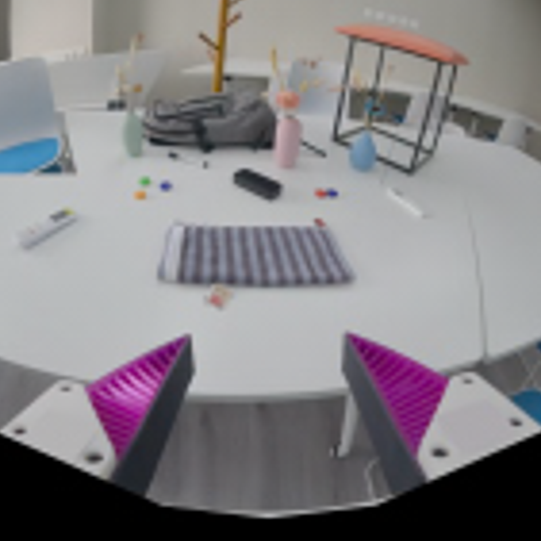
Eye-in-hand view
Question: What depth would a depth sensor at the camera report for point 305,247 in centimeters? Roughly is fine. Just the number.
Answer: 70

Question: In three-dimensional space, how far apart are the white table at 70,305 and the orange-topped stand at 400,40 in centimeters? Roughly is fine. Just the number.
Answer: 110

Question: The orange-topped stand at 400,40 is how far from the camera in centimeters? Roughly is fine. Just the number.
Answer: 79

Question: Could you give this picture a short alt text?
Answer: A robot gripper with magenta ridged fingers faces a white table holding a striped cloth, small vases, a grey bag and other scattered items.

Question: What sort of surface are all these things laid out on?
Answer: A white tabletop

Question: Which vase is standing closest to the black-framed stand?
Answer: The blue one

